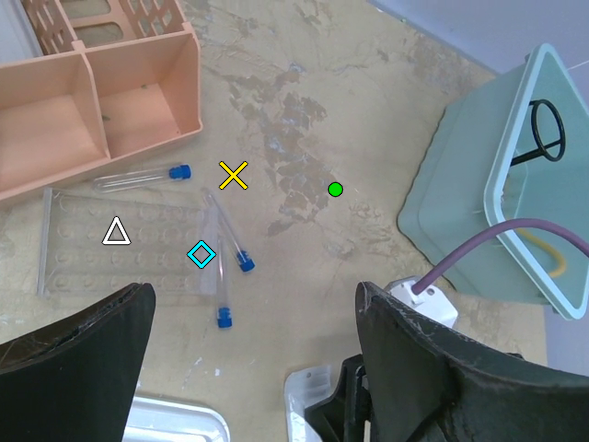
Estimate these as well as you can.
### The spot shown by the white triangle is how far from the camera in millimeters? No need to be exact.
319

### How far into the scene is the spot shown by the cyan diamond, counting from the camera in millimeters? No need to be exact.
359

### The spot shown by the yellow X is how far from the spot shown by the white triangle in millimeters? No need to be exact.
124

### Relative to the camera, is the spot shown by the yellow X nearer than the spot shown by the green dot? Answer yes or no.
yes

